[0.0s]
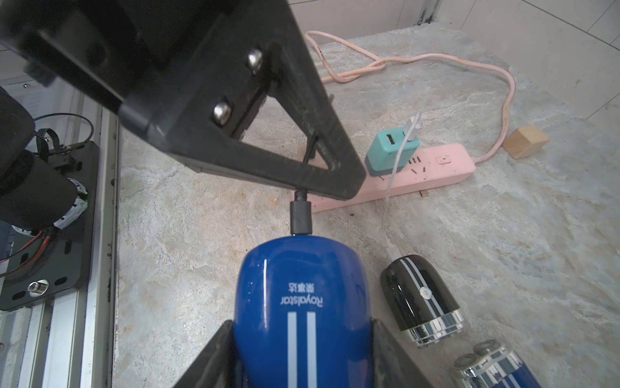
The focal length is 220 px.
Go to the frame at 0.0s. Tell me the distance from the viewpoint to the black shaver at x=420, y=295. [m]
0.192 m
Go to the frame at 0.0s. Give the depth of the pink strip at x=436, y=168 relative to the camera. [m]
0.265 m
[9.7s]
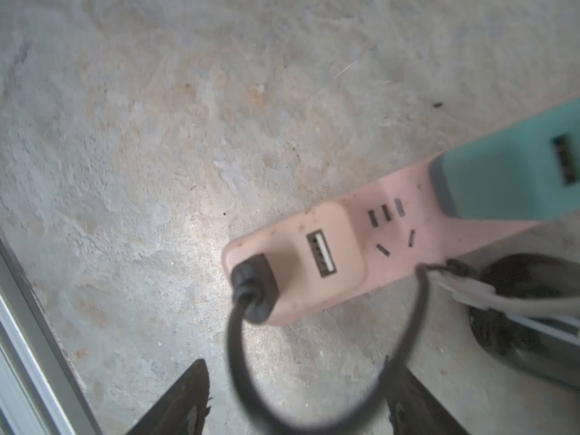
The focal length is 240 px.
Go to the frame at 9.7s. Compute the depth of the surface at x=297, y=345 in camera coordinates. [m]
0.143 m
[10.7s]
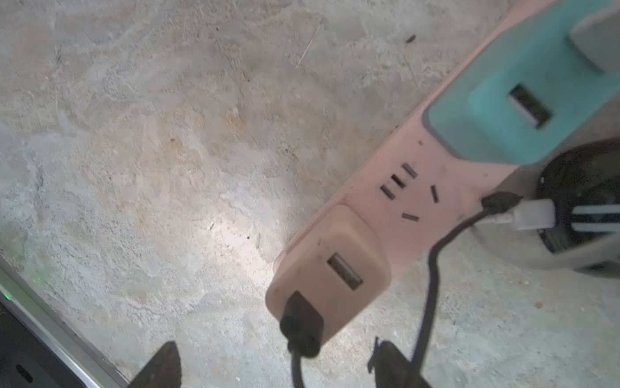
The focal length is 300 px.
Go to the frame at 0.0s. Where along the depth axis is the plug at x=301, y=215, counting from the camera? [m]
0.095 m
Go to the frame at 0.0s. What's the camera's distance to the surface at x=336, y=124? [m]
0.095 m
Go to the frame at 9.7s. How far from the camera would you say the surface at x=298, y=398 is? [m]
0.143 m
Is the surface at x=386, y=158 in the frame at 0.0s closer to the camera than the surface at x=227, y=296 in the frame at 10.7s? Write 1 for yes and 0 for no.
0
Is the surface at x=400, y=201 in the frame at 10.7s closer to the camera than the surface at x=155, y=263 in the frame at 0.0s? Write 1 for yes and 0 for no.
1
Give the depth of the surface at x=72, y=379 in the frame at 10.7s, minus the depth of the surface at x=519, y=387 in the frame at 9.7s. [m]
0.062 m
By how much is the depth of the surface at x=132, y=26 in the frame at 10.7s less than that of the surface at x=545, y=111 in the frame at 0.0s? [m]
0.194 m
